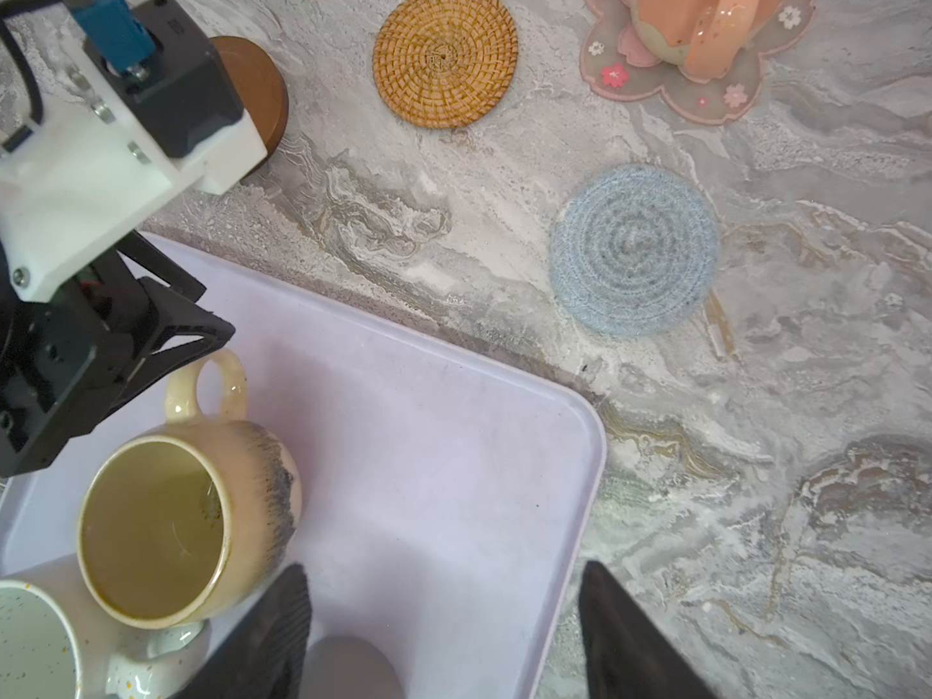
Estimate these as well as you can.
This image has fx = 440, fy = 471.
Hand cam up/down from the gripper's centerline for the rattan disc:
up
